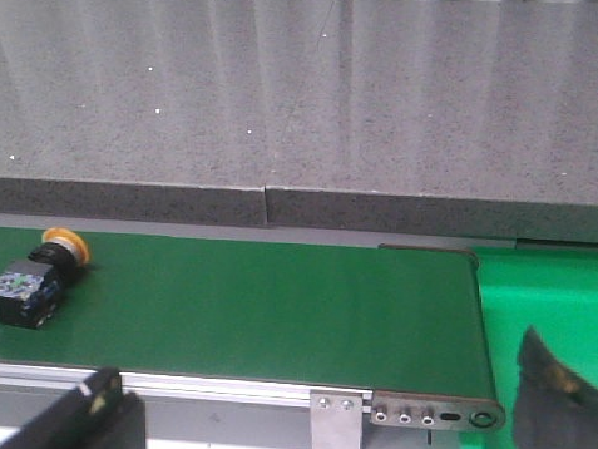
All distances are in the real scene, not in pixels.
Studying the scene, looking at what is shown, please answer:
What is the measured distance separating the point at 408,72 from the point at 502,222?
313mm

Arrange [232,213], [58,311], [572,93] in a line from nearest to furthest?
[58,311], [232,213], [572,93]

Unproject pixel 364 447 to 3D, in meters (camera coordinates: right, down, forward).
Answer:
(0.046, 0.156, 0.431)

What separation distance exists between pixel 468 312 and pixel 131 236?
0.278m

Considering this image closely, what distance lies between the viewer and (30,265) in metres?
0.449

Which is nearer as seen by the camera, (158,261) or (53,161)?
(158,261)

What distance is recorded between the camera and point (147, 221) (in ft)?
1.884

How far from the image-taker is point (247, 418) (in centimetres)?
45.3

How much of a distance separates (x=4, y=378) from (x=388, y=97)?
48.4cm

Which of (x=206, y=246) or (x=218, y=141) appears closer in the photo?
(x=206, y=246)

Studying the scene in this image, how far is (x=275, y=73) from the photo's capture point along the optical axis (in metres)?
0.778

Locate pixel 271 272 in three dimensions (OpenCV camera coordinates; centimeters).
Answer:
(-2.1, 3.7, 47.8)

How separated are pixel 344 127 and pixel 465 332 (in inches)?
11.45

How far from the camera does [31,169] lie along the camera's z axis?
57.6 centimetres

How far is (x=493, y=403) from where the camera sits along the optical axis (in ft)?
1.225

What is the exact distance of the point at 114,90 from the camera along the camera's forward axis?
0.733 meters

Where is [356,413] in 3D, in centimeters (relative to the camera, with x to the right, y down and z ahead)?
(3.7, 12.0, 39.0)

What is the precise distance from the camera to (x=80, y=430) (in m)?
0.090

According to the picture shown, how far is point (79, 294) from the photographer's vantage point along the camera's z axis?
0.464 meters

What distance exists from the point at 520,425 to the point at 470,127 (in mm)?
560

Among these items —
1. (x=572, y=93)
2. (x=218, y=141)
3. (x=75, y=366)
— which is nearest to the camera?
(x=75, y=366)

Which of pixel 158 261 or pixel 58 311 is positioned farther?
pixel 158 261

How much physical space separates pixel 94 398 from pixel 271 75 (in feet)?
2.311
